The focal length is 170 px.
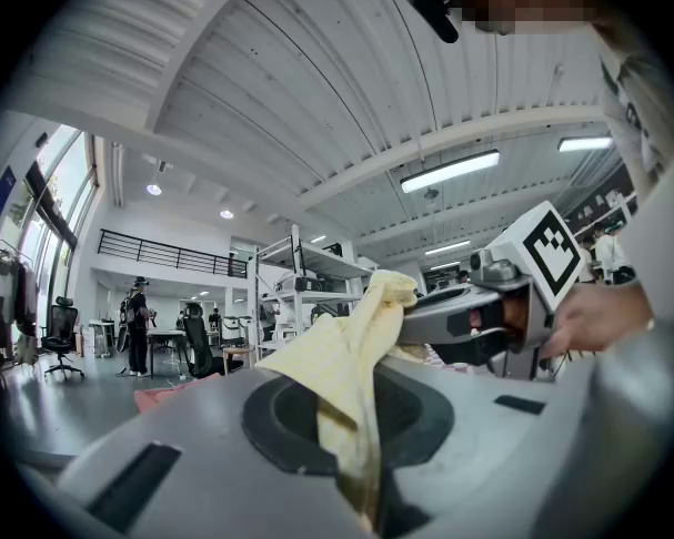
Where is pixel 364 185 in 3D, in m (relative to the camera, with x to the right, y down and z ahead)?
(0.389, -1.181, 2.175)

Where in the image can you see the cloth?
(342, 386)

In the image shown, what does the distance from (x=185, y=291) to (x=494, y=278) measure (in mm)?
8690

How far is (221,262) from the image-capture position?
6489mm

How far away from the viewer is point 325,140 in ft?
4.71

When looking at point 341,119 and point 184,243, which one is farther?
point 184,243

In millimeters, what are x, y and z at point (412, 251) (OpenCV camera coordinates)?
(2354, -566, 4917)

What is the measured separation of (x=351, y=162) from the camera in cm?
176.4

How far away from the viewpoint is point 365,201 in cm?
253.8

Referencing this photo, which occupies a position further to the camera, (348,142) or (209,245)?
(209,245)

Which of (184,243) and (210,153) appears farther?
(184,243)

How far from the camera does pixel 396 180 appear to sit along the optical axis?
6.798 feet

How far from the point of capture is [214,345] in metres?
5.19

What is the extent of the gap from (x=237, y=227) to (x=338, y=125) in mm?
7669

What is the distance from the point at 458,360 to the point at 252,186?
207.8 cm

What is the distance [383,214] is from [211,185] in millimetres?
6715

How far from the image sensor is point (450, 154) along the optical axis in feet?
5.16

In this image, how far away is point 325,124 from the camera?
1.27m
